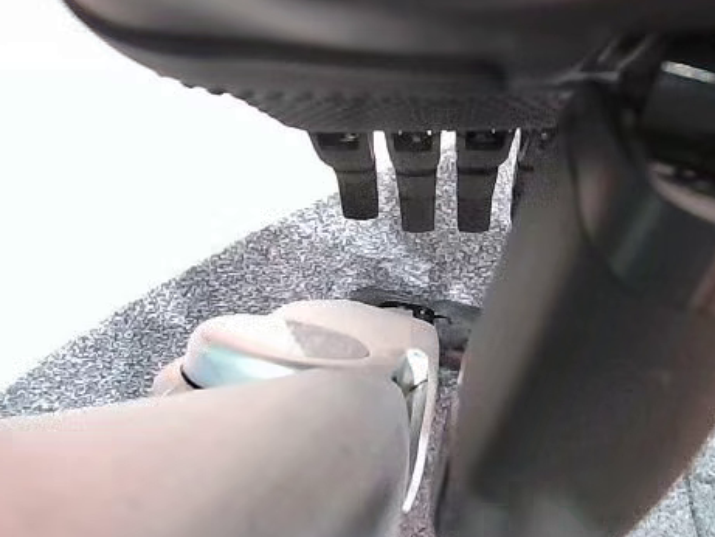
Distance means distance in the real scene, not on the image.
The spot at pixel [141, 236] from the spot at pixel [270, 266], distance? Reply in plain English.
A string stretched from the spot at pixel [141, 236] to the spot at pixel [270, 266] would measure 0.138 m.

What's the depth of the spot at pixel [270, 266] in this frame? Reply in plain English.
The spot at pixel [270, 266] lies at roughly 0.522 m from the camera.

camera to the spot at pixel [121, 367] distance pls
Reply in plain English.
As far as I can tell, the spot at pixel [121, 367] is 0.531 m from the camera.

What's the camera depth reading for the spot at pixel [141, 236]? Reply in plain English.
The camera sees the spot at pixel [141, 236] at a depth of 0.540 m.

